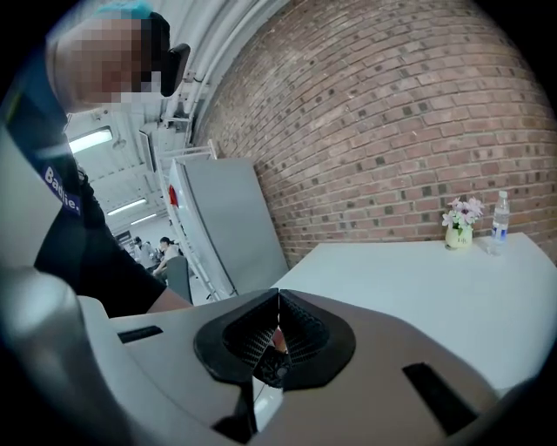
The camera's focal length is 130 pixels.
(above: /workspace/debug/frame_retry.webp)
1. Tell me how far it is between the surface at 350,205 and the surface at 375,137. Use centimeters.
Looks like 35.8 centimetres.
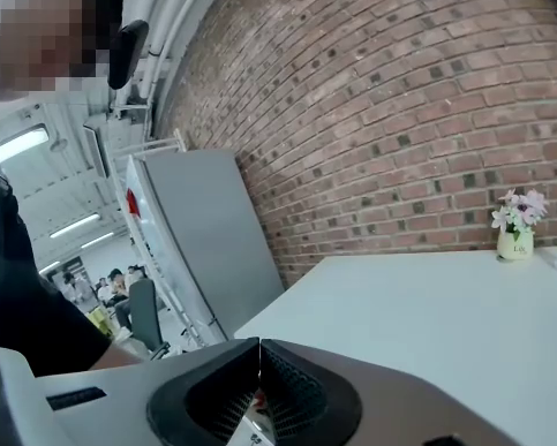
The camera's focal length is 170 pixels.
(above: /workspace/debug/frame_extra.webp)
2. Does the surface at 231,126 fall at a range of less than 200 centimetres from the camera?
Yes
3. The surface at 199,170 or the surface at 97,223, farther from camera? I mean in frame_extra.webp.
Probably the surface at 97,223.
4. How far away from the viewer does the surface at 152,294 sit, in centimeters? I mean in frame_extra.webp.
73.1 centimetres or so.
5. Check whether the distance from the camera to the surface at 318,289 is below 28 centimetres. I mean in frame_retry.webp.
No
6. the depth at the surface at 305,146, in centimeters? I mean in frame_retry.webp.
70.6 centimetres, roughly.
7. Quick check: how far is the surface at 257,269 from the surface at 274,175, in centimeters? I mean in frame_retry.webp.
It's about 69.8 centimetres.
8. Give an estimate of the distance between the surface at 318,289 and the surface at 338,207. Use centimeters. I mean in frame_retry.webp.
Roughly 45.9 centimetres in a straight line.
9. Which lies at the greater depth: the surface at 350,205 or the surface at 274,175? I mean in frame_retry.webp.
The surface at 274,175 is further.
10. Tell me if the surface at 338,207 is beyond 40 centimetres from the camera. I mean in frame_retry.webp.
Yes
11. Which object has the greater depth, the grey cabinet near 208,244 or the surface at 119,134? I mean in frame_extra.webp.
That's the surface at 119,134.
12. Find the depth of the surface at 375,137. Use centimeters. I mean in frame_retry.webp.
Roughly 46.2 centimetres.
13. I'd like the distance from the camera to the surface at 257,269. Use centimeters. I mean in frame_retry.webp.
The depth is 91.0 centimetres.
